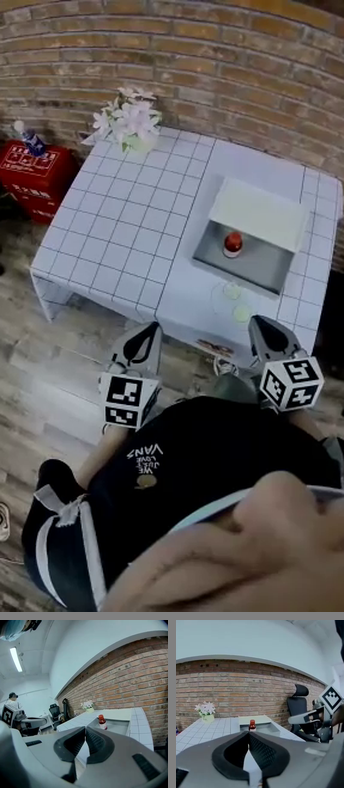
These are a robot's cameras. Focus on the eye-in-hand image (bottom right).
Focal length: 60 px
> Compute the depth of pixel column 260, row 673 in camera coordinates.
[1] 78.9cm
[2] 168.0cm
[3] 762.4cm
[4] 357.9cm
1
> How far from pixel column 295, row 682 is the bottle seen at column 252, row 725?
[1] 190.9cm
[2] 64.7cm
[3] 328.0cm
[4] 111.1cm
4
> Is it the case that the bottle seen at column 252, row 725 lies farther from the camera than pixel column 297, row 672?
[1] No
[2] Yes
1
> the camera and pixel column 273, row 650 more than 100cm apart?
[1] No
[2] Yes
1
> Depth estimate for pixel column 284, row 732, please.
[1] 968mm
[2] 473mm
2
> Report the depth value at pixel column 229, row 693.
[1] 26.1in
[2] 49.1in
1
